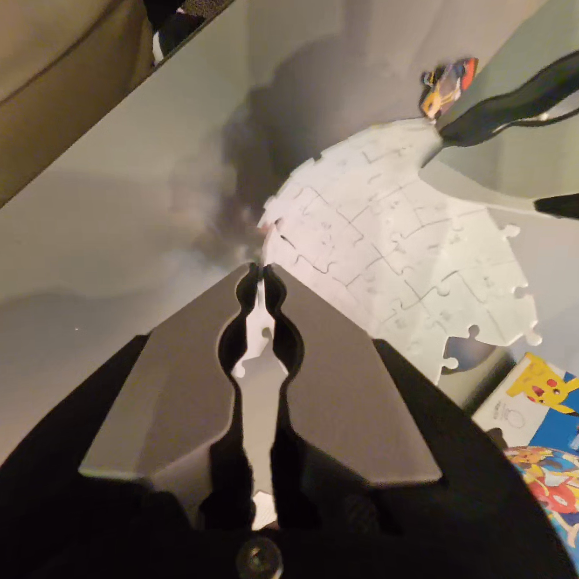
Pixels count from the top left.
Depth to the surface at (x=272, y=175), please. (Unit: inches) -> 6.7
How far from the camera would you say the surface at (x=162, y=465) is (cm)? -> 6.2
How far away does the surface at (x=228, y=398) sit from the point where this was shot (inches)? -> 3.0
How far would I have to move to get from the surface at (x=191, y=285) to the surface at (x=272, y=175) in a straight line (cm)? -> 6.1
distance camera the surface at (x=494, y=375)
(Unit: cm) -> 34.7
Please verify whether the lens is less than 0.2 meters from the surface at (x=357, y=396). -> yes
